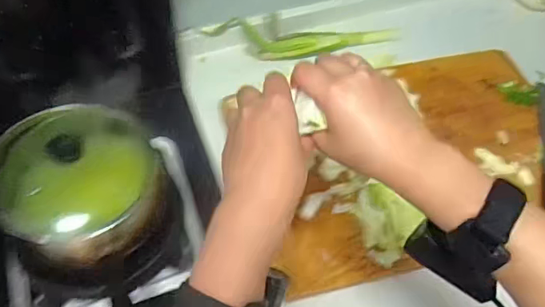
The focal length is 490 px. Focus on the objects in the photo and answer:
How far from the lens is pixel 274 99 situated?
359 millimetres

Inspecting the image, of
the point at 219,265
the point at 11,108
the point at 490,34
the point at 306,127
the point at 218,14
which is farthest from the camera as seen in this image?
the point at 490,34

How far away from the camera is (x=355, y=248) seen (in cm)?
68.7

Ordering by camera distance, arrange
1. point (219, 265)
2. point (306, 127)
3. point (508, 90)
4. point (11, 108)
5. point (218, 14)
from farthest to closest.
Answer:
point (218, 14) > point (508, 90) > point (11, 108) > point (306, 127) > point (219, 265)

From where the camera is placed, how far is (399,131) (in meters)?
0.344

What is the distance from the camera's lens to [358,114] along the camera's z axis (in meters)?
0.350

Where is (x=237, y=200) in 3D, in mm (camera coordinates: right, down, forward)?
(-23, 31, 318)

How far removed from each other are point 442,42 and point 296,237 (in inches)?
22.15

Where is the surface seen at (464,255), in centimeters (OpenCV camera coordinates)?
(13.3, 7.0, 33.9)

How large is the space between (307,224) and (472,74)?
1.361ft

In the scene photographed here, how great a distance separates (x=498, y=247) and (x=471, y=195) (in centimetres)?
3.7

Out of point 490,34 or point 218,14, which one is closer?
point 218,14

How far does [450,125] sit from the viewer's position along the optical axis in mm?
805

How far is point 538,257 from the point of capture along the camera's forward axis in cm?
30.1

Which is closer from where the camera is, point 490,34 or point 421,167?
point 421,167

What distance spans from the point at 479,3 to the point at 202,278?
2.934ft

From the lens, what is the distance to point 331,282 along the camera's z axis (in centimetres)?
69.2

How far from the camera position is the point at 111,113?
0.574 metres

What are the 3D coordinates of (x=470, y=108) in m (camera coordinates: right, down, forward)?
(0.333, -0.075, 0.817)

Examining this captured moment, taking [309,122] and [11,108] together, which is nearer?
[309,122]

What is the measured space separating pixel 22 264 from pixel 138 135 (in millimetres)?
251

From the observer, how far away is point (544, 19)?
37.27 inches

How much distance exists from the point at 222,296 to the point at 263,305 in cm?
3.7
